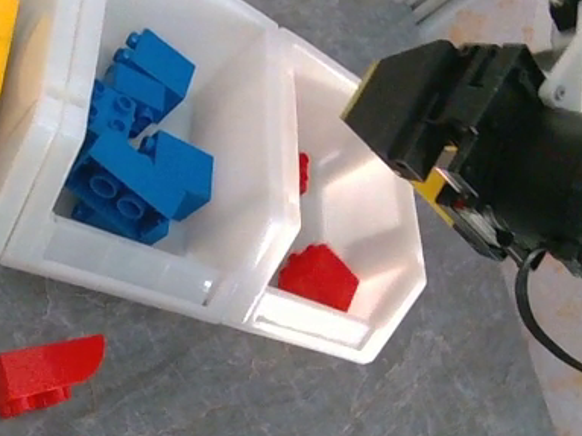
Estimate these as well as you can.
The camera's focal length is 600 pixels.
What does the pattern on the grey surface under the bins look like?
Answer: It has a mottled, marbled pattern with lighter veins, like stone.
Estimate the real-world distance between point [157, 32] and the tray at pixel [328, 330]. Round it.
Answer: Estimated: 0.21 metres.
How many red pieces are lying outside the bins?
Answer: One
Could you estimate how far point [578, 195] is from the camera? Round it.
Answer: Depth: 0.24 metres.
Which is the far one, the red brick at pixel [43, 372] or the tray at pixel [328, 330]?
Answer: Farther: the tray
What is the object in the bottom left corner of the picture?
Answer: A red toy brick
